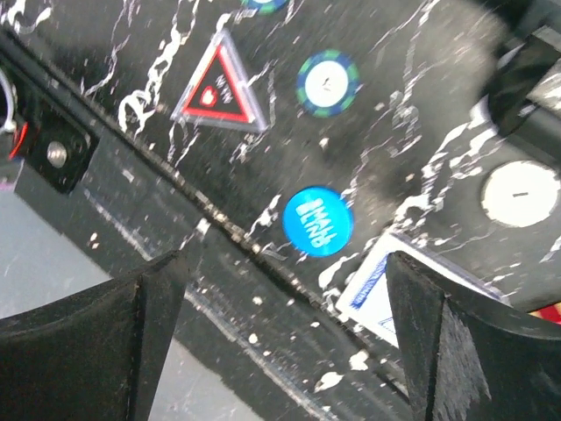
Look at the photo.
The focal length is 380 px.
> For my depth test, please say which of pixel column 39, row 236 and pixel column 172, row 153 is the farther object.
Pixel column 39, row 236.
> Estimate the camera's range to pixel column 222, row 360.
34.4 centimetres.
> Looking at this photo, what's the depth of pixel column 370, row 30?
22.8 centimetres.
> Give me the range from the camera to pixel column 17, row 241.
39.9 centimetres.
> What's the distance from my viewpoint to pixel column 71, row 222?
36.5 centimetres.
> Let me know the depth of pixel column 47, row 194.
36.5 centimetres.
> Not the pixel distance, the real one: how far is pixel column 172, row 153 from pixel column 47, row 194?
14.9 centimetres.
